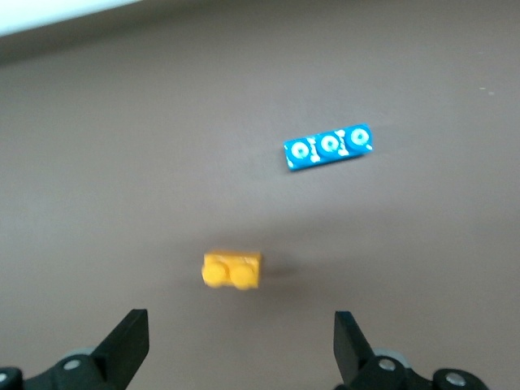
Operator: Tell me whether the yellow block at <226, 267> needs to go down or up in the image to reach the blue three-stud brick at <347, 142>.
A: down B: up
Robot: B
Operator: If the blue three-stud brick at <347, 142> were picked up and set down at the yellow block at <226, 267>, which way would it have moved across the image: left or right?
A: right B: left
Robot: B
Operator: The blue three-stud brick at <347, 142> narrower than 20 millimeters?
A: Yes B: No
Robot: B
